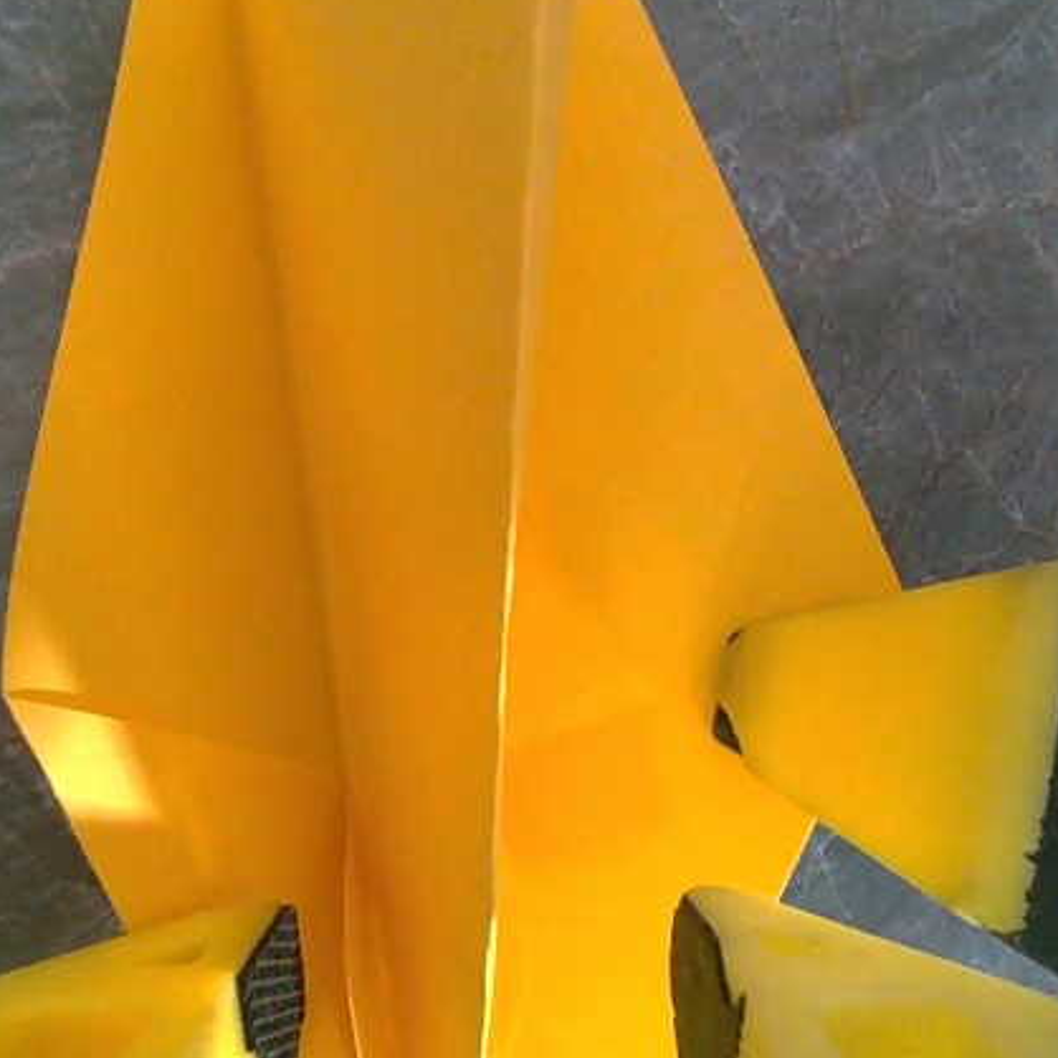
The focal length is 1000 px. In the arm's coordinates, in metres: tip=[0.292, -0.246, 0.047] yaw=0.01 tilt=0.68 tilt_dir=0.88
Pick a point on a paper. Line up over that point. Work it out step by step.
Paper: at (434, 456)
Spot straight below the gripper: (365, 874)
Offset right in the image ≈ 0.008 m
Offset up in the image ≈ 0.050 m
Image right, in the arm's axes = (cos(yaw), sin(yaw)) = (cos(0.01), sin(0.01)) = (1.000, 0.010)
Image up, in the arm's axes = (-sin(yaw), cos(yaw)) = (-0.010, 1.000)
Move = offset right * image right + offset up * image up = 0.008 * (1.000, 0.010) + 0.050 * (-0.010, 1.000) = (0.007, 0.050) m
Goal = tip + move = (0.292, -0.246) + (0.007, 0.050) = (0.299, -0.196) m
Distance to move = sqrt(0.007^2 + 0.050^2) = 0.050 m
Lined up to begin with (within 0.02 m)? 0.050 >= 0.02, so no
